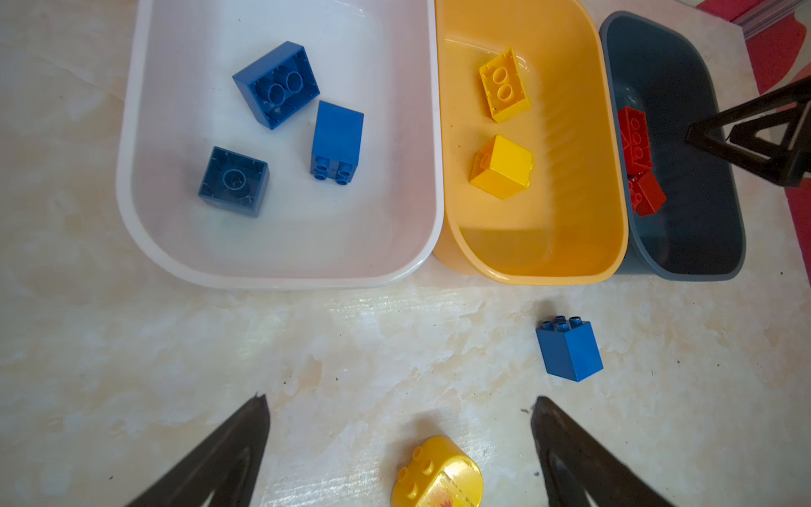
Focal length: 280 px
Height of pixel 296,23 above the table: 0.0 centimetres
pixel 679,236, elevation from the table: 2.0 centimetres
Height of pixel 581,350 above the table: 3.1 centimetres
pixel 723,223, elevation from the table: 5.5 centimetres
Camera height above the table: 22.0 centimetres
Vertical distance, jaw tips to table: 12.3 centimetres
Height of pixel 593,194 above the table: 4.6 centimetres
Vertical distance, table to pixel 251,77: 3.7 centimetres
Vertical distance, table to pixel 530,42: 2.5 centimetres
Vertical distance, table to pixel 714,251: 4.7 centimetres
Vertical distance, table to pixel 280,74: 3.2 centimetres
